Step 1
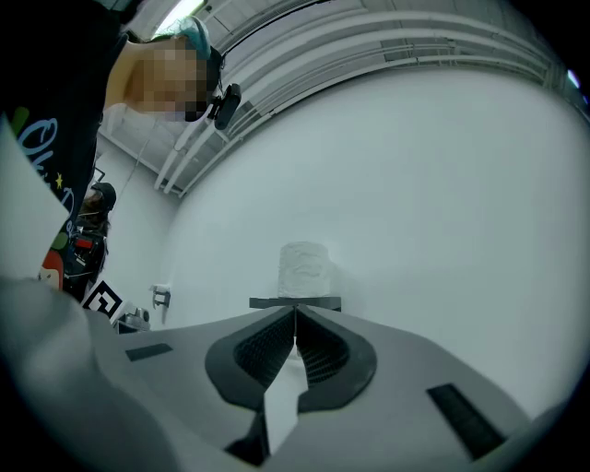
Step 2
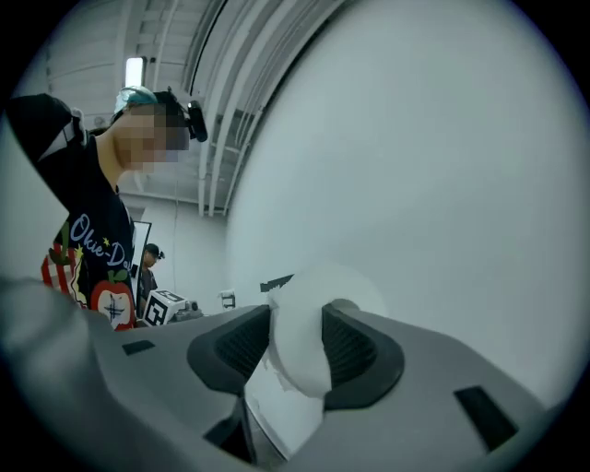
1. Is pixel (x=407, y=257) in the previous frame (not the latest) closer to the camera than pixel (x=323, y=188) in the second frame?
yes
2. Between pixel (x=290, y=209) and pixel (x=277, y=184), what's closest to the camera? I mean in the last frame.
pixel (x=290, y=209)
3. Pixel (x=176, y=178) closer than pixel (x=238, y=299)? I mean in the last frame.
no
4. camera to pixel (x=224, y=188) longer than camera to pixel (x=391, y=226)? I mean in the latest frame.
yes
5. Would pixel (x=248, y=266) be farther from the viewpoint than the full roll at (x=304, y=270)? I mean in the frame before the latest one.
yes
